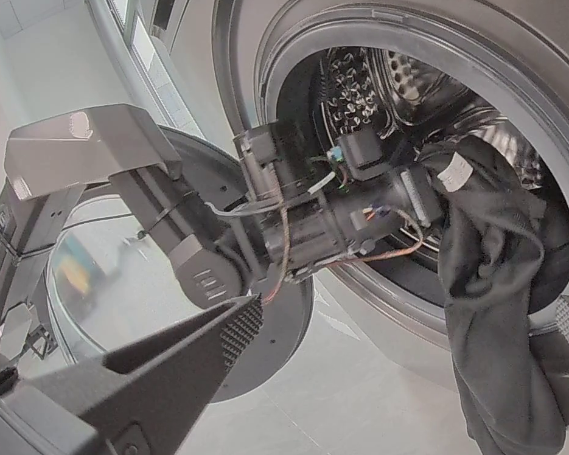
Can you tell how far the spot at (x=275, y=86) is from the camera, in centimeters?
25cm.
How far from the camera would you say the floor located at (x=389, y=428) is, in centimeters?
57cm.
